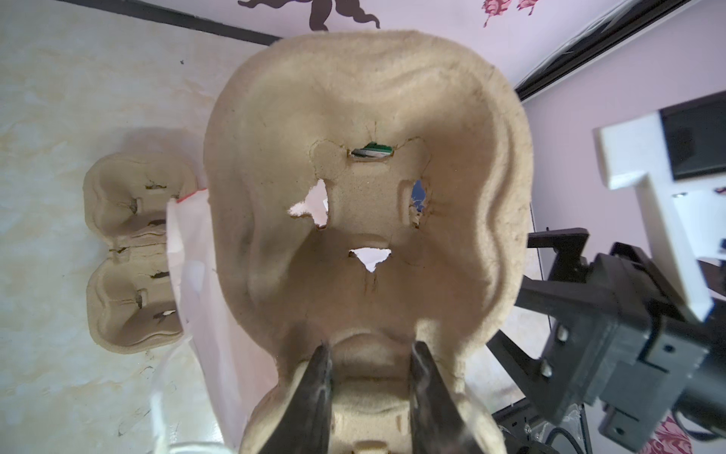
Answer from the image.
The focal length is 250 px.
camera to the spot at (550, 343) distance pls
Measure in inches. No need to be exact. 5
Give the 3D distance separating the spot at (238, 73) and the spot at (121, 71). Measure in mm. 448
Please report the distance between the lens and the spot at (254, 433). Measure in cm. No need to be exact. 8
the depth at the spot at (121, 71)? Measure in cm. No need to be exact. 36
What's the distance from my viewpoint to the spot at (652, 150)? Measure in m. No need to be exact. 0.11
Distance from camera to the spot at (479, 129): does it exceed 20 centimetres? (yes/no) No.
